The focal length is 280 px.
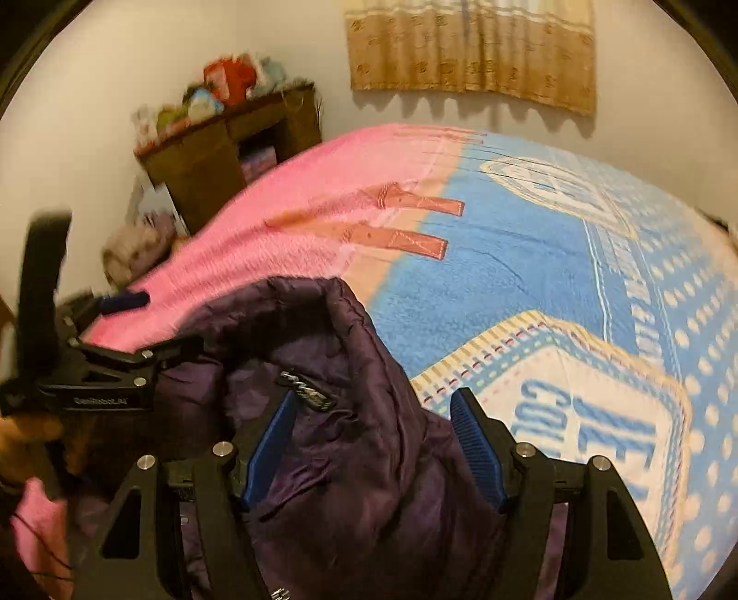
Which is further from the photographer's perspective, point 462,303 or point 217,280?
point 217,280

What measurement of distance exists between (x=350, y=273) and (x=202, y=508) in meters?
0.279

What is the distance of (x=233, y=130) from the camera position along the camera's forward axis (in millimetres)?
1064

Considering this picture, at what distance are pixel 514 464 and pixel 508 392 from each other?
0.152 meters

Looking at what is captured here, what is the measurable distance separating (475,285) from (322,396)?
0.616 ft

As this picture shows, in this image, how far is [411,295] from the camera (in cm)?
28.0

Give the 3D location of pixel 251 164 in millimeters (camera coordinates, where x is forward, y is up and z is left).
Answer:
(1295, 797, 646)

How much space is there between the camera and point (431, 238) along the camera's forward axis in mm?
340

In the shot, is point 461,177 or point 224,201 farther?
point 224,201

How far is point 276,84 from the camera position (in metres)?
1.246

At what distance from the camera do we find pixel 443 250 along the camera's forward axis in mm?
321

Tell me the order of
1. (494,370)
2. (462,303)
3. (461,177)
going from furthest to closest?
(461,177), (462,303), (494,370)

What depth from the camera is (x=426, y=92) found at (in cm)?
117.0

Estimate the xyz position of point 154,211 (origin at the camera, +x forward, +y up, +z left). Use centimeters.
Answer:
(111.3, 52.8, 113.9)

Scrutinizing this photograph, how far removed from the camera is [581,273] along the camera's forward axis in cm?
27.2

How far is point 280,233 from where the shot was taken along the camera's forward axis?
1.243 ft

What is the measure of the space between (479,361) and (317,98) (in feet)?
6.209
